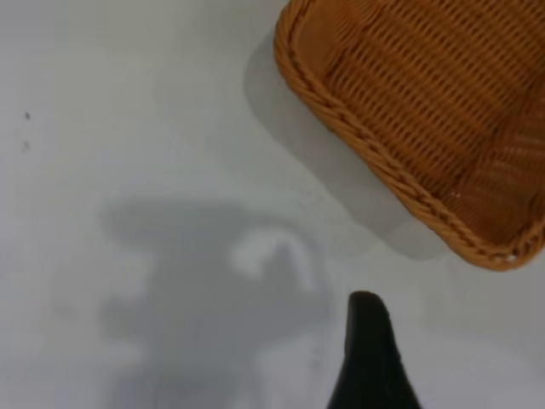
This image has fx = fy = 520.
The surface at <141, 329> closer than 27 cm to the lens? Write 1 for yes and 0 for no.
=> 0
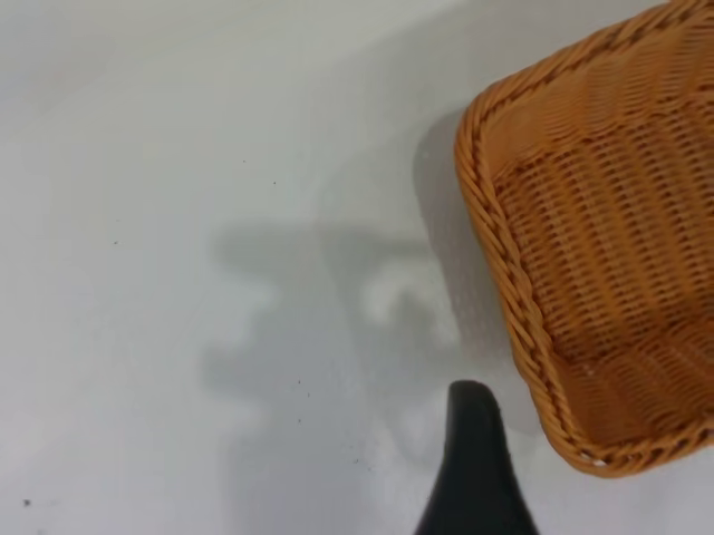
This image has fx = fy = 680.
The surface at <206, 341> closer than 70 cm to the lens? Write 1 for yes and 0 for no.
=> 1
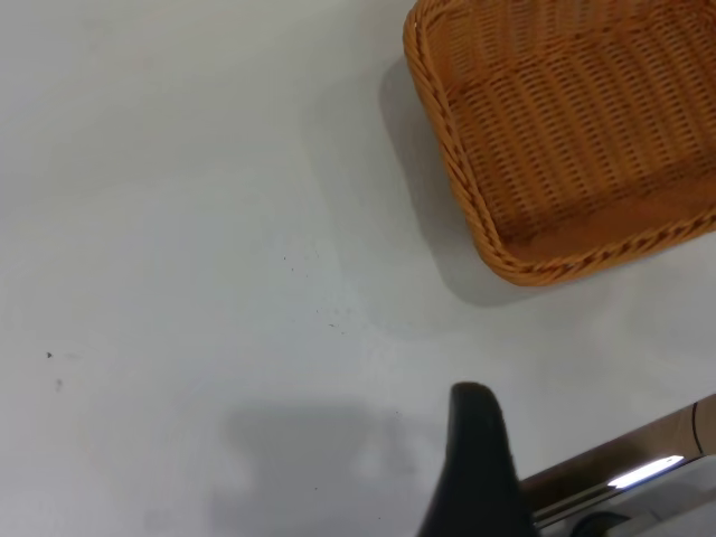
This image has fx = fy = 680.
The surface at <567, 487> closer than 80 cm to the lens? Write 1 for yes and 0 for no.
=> 0
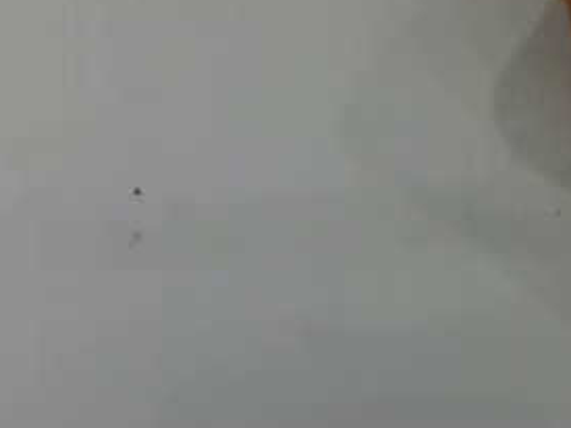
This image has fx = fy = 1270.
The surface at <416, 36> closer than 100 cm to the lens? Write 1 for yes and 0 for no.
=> 1
